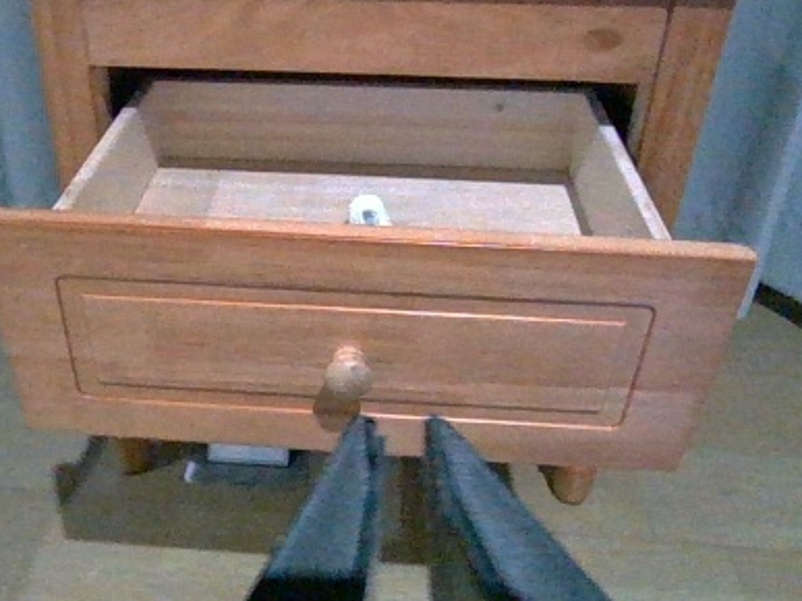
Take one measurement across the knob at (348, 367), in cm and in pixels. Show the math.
True span ~ 2.7 cm
Edges: (348, 347), (348, 401)
Span in the image = 401 - 347 = 54 px
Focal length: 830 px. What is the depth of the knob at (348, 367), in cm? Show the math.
Distance = focal length * true span / span in the image = 830 * 2.7 / 54 = 41.5 cm
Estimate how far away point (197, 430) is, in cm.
46.8
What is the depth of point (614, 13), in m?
0.51
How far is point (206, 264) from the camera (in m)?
0.40
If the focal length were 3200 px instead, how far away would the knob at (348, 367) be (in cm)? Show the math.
Distance = focal length * true span / span in the image = 3200 * 2.7 / 54 = 160.0 cm
